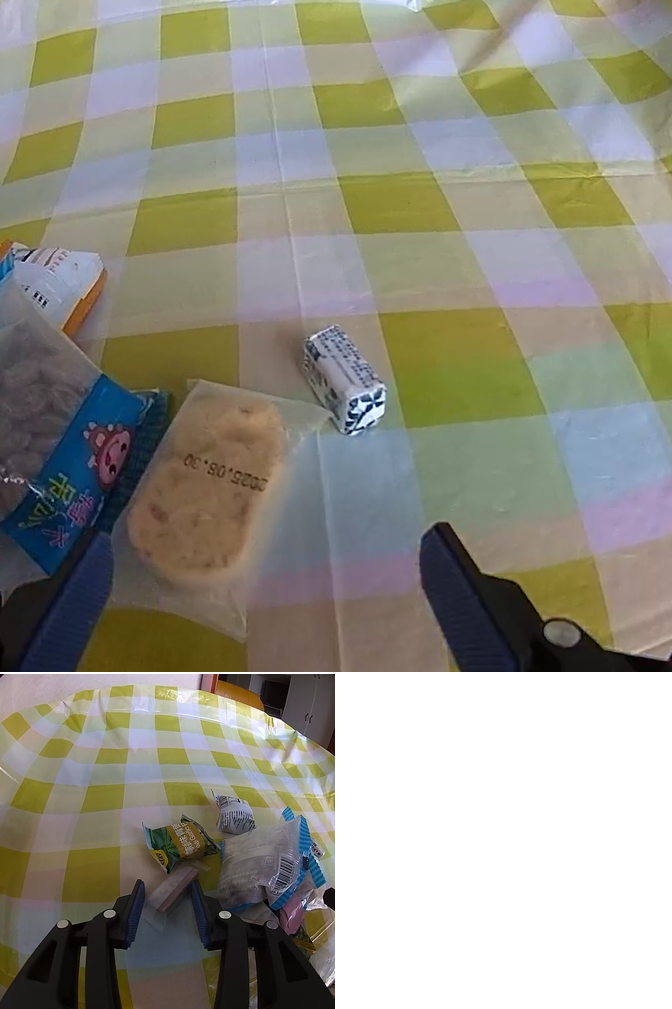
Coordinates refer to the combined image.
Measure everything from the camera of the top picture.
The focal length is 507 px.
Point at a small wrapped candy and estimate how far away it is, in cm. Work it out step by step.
Location: (343, 381)
Edge pixels: (311, 335), (374, 425)
Apparent span = sqrt((374 - 311)**2 + (425 - 335)**2) = 110 px
True span ~ 3.7 cm
Distance = focal length * true span / apparent span = 507 * 3.7 / 110 = 17.1 cm
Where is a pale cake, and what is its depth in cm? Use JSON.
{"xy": [201, 501], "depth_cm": 14.1}
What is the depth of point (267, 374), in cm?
18.7
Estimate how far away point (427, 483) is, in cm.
15.7
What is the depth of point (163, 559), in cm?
13.2
